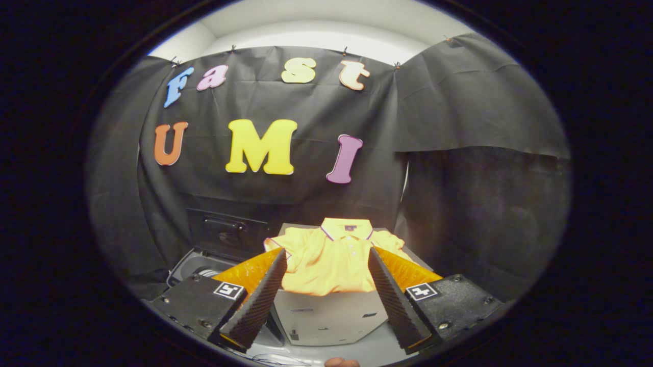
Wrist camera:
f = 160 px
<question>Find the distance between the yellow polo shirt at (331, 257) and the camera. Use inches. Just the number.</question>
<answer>13.8</answer>
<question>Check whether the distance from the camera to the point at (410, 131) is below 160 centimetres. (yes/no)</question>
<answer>Yes.</answer>
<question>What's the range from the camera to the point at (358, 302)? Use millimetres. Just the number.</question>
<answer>252</answer>
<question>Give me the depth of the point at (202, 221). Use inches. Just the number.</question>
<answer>18.4</answer>
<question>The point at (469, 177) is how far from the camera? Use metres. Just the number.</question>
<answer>0.474</answer>
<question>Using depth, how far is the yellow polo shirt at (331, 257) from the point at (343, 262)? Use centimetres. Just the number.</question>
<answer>3.2</answer>
